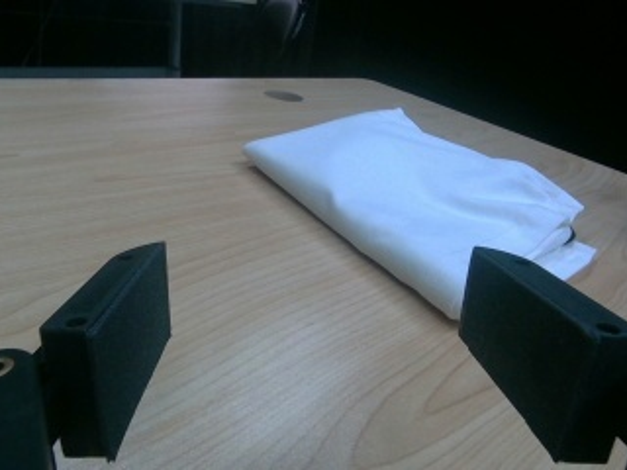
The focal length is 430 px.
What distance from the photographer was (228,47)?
72.41 inches

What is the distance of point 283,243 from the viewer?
24.2cm

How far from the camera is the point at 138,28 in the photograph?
1775 mm

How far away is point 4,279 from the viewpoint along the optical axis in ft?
0.563

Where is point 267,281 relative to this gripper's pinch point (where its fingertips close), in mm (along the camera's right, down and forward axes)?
(-23, 16, 97)

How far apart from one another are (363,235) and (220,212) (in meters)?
0.088

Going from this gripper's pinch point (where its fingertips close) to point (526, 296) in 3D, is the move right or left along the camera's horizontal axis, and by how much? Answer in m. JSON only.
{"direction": "right", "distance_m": 0.040}

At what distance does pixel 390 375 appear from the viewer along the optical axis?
17.5 cm

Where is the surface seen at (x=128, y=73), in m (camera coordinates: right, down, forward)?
(-0.802, -0.701, 1.761)

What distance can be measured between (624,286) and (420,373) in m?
0.177

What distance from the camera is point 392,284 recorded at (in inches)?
9.00

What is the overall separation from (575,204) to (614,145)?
327 mm

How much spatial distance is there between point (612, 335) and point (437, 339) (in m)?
0.136

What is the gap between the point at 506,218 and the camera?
0.912 feet

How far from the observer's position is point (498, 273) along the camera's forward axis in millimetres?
91

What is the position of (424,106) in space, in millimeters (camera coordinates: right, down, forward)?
(158, -186, 632)

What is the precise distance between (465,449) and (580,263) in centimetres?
18.2

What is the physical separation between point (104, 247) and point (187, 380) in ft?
0.304

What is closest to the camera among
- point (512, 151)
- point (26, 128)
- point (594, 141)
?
point (26, 128)

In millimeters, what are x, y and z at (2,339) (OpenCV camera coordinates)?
(-115, 39, 146)

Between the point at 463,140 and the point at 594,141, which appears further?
the point at 594,141

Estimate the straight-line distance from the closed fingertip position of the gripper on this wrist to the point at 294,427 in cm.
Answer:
6.7

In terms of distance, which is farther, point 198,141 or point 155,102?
point 155,102

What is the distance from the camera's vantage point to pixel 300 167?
0.283 meters

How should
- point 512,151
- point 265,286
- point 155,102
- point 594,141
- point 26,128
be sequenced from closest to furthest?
point 265,286 → point 26,128 → point 155,102 → point 512,151 → point 594,141

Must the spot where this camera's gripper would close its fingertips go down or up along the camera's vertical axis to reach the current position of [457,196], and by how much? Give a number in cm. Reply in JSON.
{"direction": "up", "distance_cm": 3.2}

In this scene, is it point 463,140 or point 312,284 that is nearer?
point 312,284
